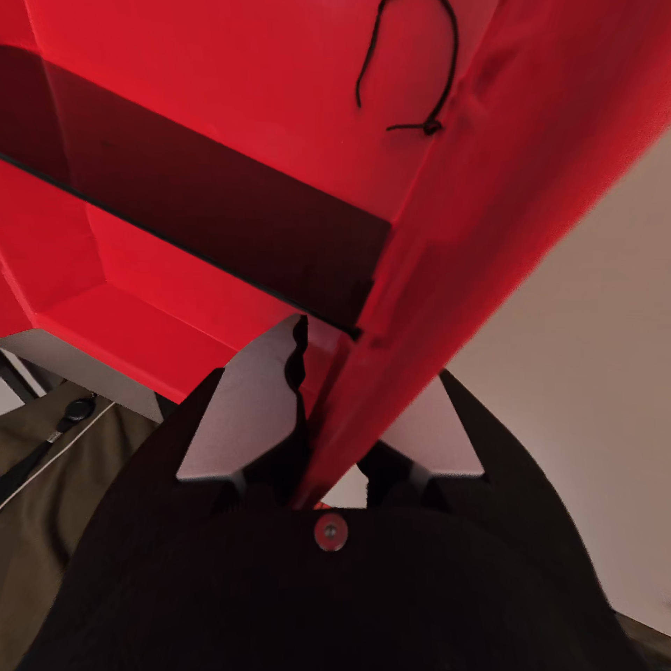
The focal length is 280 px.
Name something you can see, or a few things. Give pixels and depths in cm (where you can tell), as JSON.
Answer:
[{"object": "thin black cord", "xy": [456, 43]}, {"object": "dark divider", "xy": [217, 232], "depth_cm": 8.7}, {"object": "red bin", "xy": [417, 290], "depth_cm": 4.9}]

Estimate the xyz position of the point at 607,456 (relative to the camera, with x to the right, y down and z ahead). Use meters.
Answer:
(0.154, 0.069, 0.159)

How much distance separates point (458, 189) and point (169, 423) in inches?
3.41

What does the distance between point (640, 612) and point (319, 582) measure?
39.9cm

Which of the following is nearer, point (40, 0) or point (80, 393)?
point (40, 0)

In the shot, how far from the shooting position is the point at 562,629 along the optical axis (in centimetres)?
4.0

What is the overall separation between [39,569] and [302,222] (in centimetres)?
51.3

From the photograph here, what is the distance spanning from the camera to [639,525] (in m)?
0.181

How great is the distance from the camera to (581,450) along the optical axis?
162mm

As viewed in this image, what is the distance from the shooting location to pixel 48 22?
0.125 m

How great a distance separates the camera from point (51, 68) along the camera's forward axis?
5.07 inches

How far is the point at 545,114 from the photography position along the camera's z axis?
3.4cm

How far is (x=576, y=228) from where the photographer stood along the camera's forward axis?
10.4 cm

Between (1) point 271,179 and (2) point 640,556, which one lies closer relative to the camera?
(1) point 271,179

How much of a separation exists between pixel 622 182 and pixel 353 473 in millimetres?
266

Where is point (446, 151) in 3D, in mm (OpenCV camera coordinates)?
(30, -49, 75)

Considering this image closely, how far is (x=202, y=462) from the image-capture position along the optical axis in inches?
2.59

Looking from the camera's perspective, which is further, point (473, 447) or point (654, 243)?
point (654, 243)
